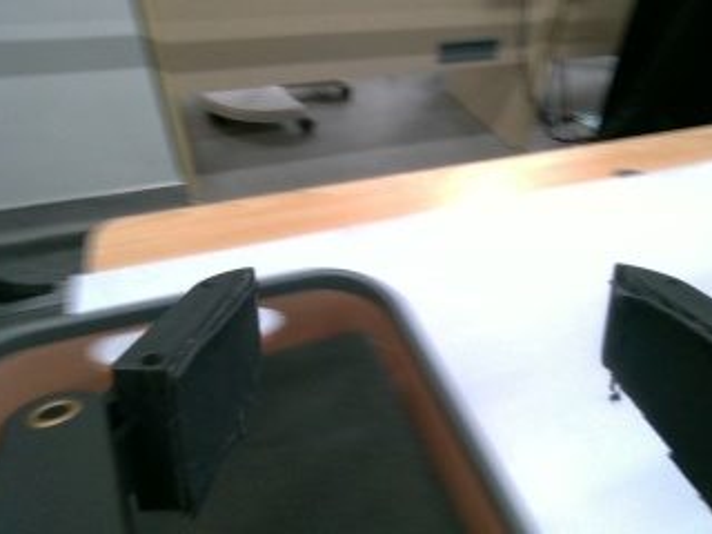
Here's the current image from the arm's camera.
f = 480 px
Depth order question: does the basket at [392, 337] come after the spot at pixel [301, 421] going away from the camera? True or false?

True

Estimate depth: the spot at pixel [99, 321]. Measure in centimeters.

22.0

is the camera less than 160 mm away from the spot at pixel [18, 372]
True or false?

False

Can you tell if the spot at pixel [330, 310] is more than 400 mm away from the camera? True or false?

False

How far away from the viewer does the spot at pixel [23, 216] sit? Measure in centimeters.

132.4

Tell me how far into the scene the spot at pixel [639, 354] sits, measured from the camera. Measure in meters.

0.085

